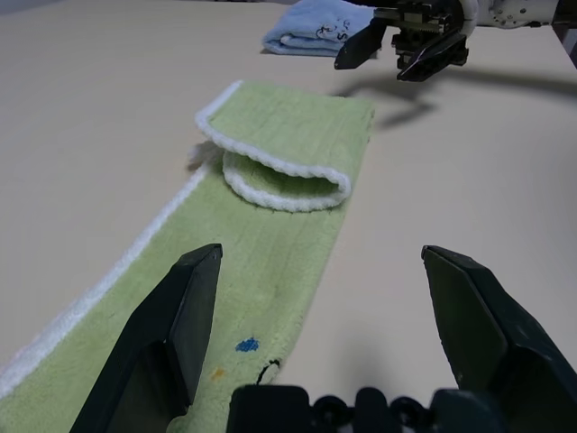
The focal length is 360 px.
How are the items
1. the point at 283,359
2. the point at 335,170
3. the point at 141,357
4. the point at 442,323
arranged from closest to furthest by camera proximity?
the point at 141,357, the point at 442,323, the point at 283,359, the point at 335,170

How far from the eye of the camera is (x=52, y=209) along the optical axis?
274 millimetres

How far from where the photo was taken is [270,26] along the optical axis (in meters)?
0.656

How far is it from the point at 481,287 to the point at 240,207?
0.621ft

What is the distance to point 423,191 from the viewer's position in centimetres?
28.0

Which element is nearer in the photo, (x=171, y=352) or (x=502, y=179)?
(x=171, y=352)

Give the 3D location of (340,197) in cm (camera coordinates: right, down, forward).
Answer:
(3.7, -1.6, 25.5)

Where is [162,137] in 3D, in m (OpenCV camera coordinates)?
(-0.125, -0.081, 0.352)

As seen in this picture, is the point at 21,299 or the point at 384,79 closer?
the point at 21,299

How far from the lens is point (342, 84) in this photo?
17.47 inches

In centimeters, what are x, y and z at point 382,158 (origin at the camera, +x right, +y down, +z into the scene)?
(8.4, -5.4, 31.6)

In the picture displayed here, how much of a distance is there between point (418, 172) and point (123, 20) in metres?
0.703

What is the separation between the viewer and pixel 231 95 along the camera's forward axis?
332 mm

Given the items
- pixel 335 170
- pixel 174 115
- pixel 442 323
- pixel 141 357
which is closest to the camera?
pixel 141 357

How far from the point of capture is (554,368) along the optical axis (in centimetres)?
6.7

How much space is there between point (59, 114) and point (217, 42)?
11.47 inches

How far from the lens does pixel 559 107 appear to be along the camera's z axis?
1.267ft

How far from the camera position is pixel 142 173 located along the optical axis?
307mm

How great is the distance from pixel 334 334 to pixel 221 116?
0.206m

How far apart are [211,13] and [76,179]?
591 millimetres

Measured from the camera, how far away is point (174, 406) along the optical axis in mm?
82

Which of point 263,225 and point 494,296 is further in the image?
point 263,225

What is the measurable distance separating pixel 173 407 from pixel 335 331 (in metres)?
0.123
